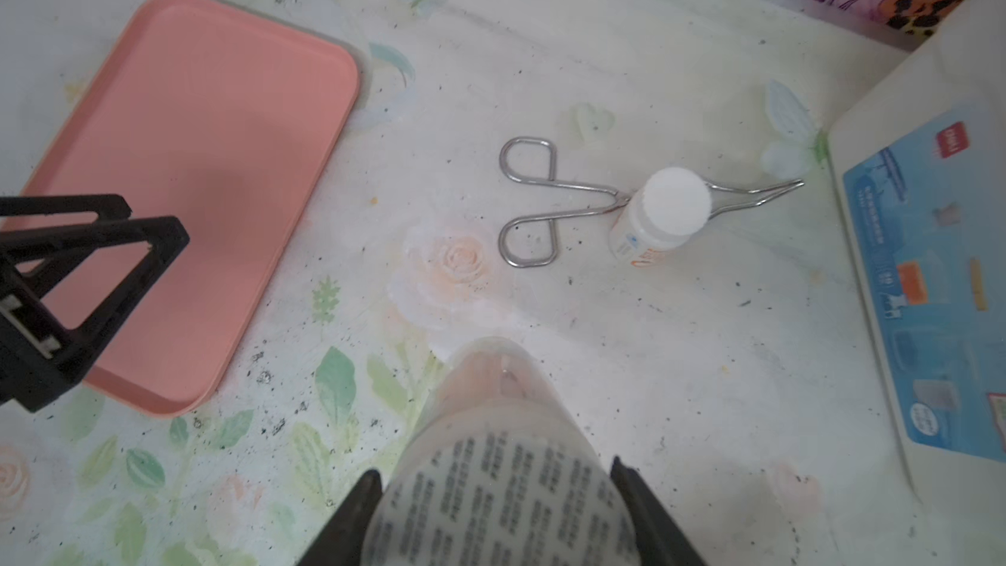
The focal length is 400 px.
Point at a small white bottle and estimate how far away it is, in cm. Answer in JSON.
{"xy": [664, 214], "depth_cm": 24.3}
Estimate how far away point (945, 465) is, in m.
0.249
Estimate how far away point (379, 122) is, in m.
0.350
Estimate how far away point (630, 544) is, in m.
0.067
